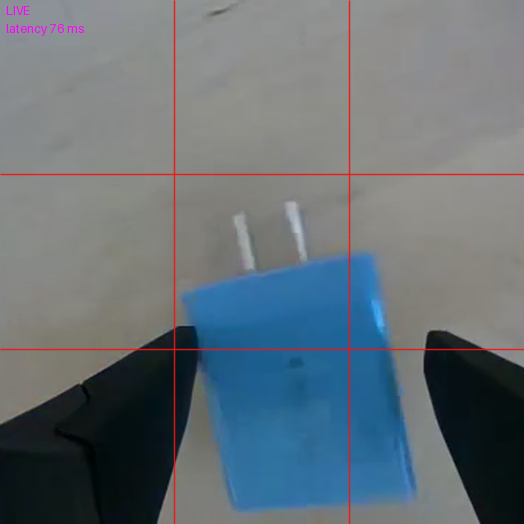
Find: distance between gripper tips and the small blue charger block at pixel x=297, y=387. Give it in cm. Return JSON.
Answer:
{"answer_cm": 0.9}
